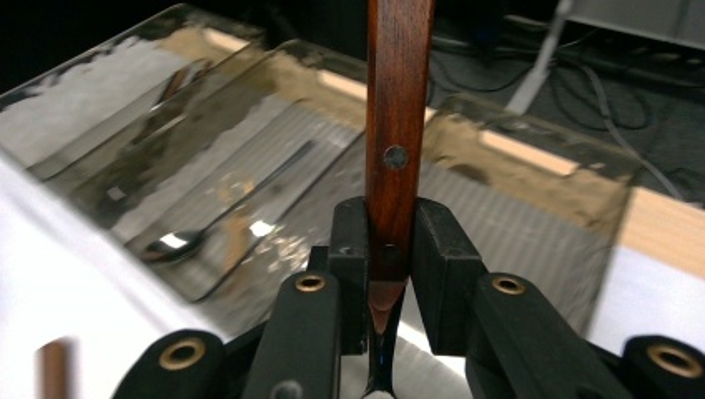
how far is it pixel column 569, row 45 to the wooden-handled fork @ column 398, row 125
192.0 centimetres
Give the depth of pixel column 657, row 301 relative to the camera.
27.4 centimetres
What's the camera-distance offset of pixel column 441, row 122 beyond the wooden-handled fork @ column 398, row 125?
25.6 centimetres
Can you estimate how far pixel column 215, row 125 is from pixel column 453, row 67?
142.4 centimetres
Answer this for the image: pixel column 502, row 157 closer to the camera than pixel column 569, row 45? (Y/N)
Y
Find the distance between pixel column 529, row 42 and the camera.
161.3 centimetres
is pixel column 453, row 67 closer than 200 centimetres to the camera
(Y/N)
Y
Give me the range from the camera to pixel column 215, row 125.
37.2 centimetres
